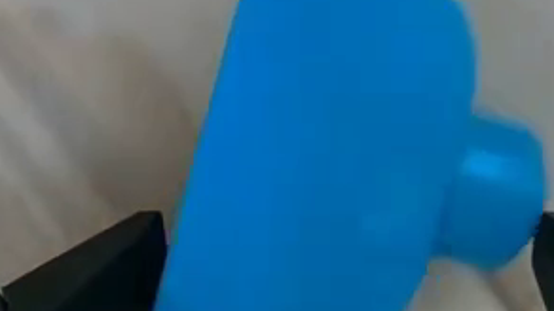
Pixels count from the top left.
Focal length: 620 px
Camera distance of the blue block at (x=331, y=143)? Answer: 87 mm
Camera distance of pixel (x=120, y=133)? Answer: 117 mm
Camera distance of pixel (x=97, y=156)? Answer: 117 mm
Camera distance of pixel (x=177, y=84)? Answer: 117 mm
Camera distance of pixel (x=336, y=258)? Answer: 89 mm
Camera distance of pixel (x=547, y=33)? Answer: 122 mm
